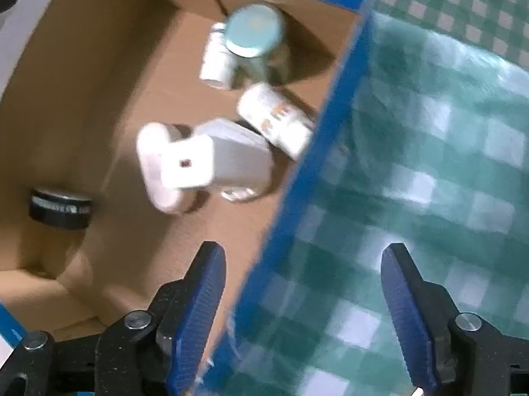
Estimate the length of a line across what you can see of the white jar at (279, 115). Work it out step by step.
Real size: about 3.0 cm
Edge pixels: (263, 135), (291, 102)
Apparent size = sqrt((291 - 263)^2 + (135 - 102)^2) = 43 px
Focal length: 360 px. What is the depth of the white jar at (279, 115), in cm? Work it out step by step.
Depth = focal length * real size / apparent size = 360 * 3.0 / 43 = 25.1 cm
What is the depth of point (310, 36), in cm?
26.1
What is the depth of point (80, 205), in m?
0.26
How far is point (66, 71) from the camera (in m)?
0.25
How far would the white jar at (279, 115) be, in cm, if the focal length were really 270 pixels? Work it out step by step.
Depth = focal length * real size / apparent size = 270 * 3.0 / 43 = 18.8 cm
